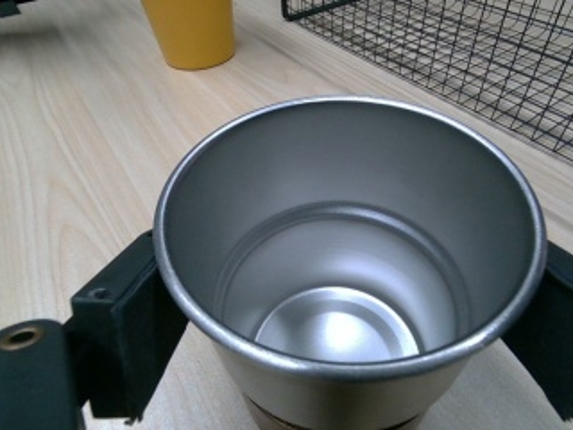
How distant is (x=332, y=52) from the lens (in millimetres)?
321

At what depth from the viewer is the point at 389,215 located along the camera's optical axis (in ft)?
0.376

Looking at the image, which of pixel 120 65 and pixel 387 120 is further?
pixel 120 65

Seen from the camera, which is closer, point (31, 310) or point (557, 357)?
point (557, 357)

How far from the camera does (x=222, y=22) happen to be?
0.295 metres

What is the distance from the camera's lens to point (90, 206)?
20.9 centimetres

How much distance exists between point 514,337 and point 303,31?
338 millimetres

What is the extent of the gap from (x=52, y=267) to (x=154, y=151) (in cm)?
9.0

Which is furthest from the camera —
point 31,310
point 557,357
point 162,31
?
point 162,31

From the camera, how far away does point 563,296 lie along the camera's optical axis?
6.6 cm

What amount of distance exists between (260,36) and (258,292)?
0.966 feet

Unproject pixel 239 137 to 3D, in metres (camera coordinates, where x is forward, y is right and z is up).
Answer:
(0.095, -0.011, 0.019)

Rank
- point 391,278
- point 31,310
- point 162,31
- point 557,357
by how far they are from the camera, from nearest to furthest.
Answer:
point 557,357 < point 391,278 < point 31,310 < point 162,31

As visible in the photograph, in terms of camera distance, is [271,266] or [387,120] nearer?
[387,120]

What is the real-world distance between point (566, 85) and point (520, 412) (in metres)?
0.240

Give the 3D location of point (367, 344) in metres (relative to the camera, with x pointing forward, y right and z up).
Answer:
(0.117, 0.025, -0.039)

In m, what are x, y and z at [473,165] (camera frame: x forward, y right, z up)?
(0.086, 0.042, 0.011)

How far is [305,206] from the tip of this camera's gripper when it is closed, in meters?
0.013

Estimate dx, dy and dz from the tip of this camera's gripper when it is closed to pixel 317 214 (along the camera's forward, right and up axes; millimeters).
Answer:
(9, -3, 7)

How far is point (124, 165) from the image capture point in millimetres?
233

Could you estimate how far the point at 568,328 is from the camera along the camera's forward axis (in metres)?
0.065

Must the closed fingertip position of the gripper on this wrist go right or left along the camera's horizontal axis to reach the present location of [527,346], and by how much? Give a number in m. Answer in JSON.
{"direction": "right", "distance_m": 0.036}

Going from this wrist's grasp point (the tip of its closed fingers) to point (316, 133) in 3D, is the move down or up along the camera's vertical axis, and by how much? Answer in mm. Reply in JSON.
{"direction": "up", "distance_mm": 28}

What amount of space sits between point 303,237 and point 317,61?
0.227 metres

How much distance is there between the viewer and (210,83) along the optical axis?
0.296 m

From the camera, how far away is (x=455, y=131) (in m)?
0.087

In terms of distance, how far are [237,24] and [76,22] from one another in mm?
173
